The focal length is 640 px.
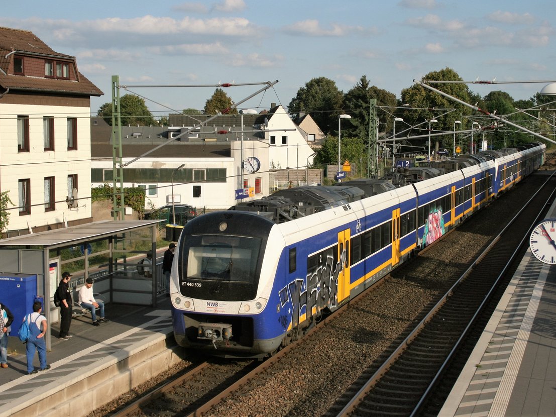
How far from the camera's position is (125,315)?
14394mm

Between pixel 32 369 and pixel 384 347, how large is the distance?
6.84 m

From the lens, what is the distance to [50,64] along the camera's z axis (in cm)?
2794

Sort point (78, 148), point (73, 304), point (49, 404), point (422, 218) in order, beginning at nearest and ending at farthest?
1. point (49, 404)
2. point (73, 304)
3. point (422, 218)
4. point (78, 148)

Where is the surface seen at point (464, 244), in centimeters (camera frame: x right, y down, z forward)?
(781, 152, 2667)

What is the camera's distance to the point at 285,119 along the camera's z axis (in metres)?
69.4

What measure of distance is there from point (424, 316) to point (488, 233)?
1553 centimetres

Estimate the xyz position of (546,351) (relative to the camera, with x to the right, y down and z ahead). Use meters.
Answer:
(5.19, 2.76, 12.34)

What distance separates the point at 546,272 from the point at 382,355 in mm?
9837

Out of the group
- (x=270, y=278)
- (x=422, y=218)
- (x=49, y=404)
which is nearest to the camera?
(x=49, y=404)

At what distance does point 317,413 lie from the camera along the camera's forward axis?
389 inches

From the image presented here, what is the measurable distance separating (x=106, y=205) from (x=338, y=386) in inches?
964

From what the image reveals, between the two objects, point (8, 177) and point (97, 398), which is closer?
point (97, 398)

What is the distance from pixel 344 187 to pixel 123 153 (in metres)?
30.7

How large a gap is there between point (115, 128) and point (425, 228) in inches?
454

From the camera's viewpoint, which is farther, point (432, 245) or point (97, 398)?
point (432, 245)

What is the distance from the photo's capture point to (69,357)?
11.2 m

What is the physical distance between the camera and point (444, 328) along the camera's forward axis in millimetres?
15075

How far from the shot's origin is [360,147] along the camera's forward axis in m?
59.1

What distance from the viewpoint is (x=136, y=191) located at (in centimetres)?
3408

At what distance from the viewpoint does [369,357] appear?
41.5 feet

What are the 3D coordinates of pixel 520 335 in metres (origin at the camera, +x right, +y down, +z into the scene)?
(5.10, 2.67, 13.42)
